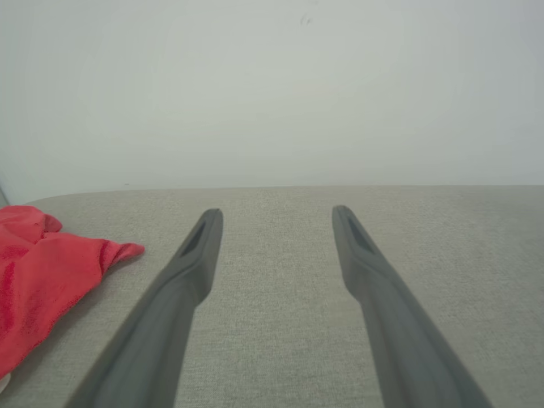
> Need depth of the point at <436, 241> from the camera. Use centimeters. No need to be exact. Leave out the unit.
31
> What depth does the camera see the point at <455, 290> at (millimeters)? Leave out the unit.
250
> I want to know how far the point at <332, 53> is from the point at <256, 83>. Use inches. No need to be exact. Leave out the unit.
6
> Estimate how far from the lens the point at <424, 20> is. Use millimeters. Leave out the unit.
476
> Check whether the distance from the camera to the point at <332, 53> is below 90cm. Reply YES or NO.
YES.
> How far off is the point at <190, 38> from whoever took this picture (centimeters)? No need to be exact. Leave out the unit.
49
